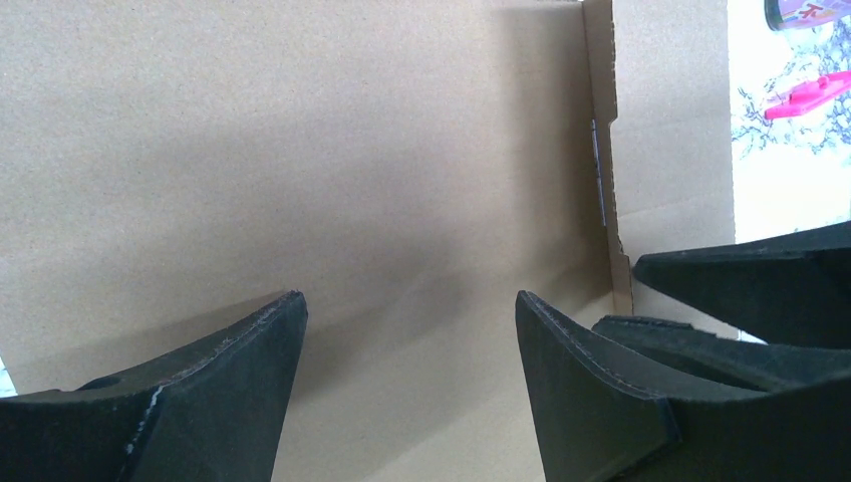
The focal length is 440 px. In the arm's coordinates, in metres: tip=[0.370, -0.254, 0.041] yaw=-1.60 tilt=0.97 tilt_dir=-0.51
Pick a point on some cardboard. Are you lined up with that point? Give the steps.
Cardboard: at (657, 40)
Going straight down, the gripper lands at: (373, 291)
Gap right in the image ≈ 0.102 m
Gap up in the image ≈ 0.101 m
Image right, in the arm's axes = (cos(yaw), sin(yaw)) = (cos(-1.60), sin(-1.60)) = (-0.029, -1.000)
Image up, in the arm's axes = (-sin(yaw), cos(yaw)) = (1.000, -0.029)
Move = gap right × image right + gap up × image up = 0.102 × (-0.029, -1.000) + 0.101 × (1.000, -0.029) = (0.098, -0.105) m
Target = tip + move = (0.370, -0.254) + (0.098, -0.105) = (0.468, -0.359) m
Distance to move = √(0.098² + (-0.105)²) = 0.144 m
Lined up (within 0.02 m)? 0.144 ≥ 0.02, so no
